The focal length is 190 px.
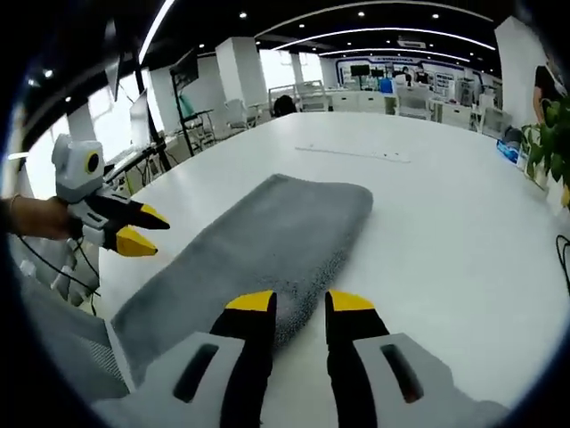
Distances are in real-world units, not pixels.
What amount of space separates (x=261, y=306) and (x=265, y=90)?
4.995 metres

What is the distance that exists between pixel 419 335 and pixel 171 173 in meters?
0.767

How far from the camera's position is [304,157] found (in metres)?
0.433

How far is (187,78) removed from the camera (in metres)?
1.299

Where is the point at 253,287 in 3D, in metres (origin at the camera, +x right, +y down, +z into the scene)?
(-0.039, 0.074, 0.163)

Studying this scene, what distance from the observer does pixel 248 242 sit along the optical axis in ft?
0.704

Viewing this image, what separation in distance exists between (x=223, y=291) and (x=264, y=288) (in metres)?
0.043

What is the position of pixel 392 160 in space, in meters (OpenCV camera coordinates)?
(0.208, -0.101, 0.358)

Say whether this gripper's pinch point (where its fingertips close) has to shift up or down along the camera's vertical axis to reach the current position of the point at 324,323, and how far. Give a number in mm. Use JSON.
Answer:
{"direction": "down", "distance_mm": 43}

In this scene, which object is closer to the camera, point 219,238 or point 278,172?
point 219,238

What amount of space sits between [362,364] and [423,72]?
676.4 cm

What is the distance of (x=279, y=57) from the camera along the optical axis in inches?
176.78

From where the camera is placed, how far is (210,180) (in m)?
0.427

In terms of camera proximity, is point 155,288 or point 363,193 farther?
point 363,193

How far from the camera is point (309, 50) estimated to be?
5.053 meters

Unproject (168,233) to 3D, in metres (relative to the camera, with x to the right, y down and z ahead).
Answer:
(-0.225, 0.044, 0.280)

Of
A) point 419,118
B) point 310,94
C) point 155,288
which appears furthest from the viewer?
point 310,94

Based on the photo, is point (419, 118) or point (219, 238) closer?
point (219, 238)

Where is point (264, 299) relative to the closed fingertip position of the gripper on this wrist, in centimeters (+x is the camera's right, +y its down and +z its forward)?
(-2.8, -0.5, -3.3)

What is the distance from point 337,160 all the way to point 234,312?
1.212ft

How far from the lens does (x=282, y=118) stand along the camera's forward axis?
38.54 inches

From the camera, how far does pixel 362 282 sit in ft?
0.541

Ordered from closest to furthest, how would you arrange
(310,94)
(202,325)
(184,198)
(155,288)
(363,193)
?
(202,325) → (155,288) → (363,193) → (184,198) → (310,94)

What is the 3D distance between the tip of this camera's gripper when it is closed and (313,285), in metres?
0.033

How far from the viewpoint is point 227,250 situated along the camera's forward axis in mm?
207

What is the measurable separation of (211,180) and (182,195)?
0.083 m

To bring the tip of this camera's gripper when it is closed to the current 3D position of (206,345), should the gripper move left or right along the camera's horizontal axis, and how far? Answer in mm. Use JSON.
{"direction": "left", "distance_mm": 43}
